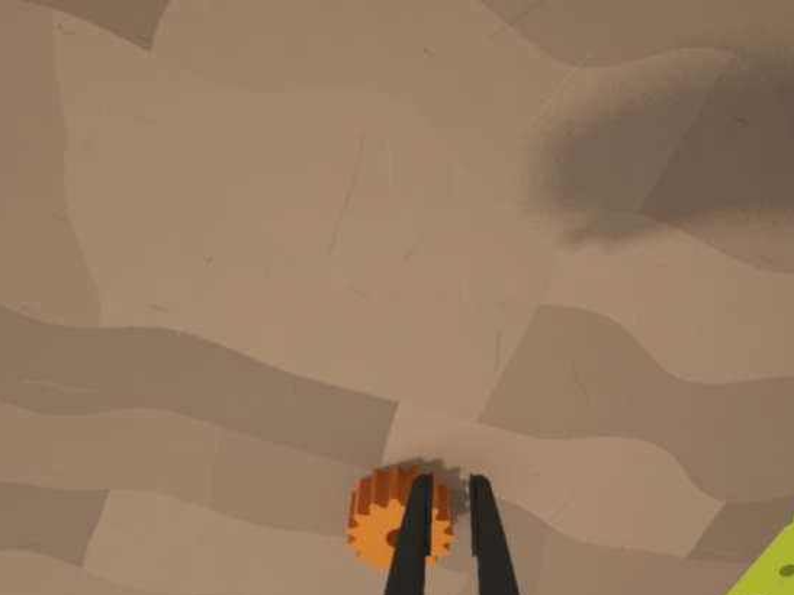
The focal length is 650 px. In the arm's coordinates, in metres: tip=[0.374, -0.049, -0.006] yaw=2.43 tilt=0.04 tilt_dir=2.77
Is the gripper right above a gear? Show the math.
Gear: at (385, 513)
Where the gripper would land: (439, 293)
Gap right in the picture ≈ -0.020 m
Gap up in the picture ≈ -0.077 m
Picture right, in the arm's axes = (cos(yaw), sin(yaw)) = (cos(2.43), sin(2.43)) = (-0.757, 0.653)
Picture up, in the arm's axes = (-sin(yaw), cos(yaw)) = (-0.653, -0.757)
Move = gap right × picture right + gap up × picture up = -0.020 × (-0.757, 0.653) + (-0.077) × (-0.653, -0.757) = (0.065, 0.045) m
Target = tip + move = (0.374, -0.049) + (0.065, 0.045) = (0.439, -0.004) m
Length of the move = √(0.065² + 0.045²) = 0.079 m
Lined up (within 0.02 m)? 0.079 ≥ 0.02, so no
